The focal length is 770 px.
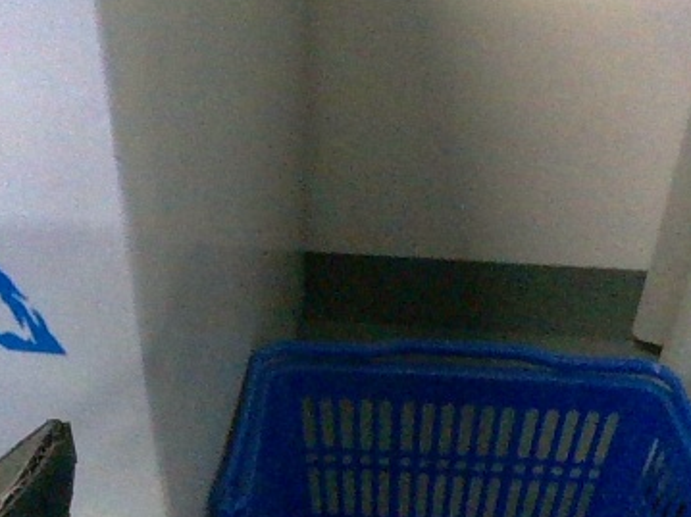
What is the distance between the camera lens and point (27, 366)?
0.31 metres

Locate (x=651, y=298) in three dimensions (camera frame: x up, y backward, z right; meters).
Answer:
(-0.053, -1.011, 0.399)

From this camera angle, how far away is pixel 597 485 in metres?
0.63

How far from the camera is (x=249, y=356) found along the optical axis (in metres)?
0.64

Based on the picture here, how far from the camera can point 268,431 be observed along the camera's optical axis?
0.54m

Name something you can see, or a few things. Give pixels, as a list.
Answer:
- blue basket [474,371]

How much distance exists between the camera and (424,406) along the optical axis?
605 mm

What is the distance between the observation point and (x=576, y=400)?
0.59 metres

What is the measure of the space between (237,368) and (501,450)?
9.11 inches

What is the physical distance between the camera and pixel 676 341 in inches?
35.86

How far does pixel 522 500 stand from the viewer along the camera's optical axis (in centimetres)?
65.0

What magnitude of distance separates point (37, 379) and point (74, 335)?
3.0cm

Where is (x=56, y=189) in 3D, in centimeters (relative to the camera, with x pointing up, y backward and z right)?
(2.5, -26.9, -10.3)

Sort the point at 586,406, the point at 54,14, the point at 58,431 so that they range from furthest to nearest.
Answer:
the point at 586,406
the point at 54,14
the point at 58,431

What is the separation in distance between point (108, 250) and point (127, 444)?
0.10 meters

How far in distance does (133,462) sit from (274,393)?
0.23 metres

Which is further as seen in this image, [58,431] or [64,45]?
[64,45]

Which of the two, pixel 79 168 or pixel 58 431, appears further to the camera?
pixel 79 168
